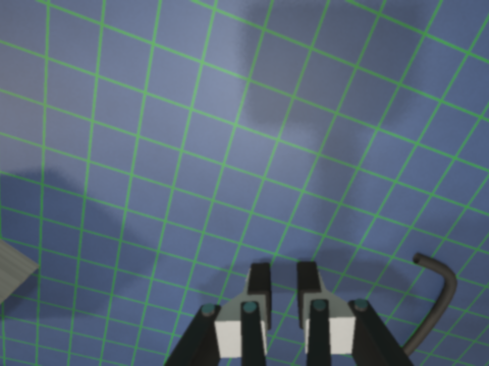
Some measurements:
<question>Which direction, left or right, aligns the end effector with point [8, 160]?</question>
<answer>left</answer>
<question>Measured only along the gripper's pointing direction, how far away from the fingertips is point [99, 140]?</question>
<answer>0.5 cm</answer>
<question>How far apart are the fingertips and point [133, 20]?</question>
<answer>11.7 cm</answer>
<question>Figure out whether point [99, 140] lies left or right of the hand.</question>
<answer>left</answer>
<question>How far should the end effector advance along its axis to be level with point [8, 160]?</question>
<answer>0.6 cm</answer>
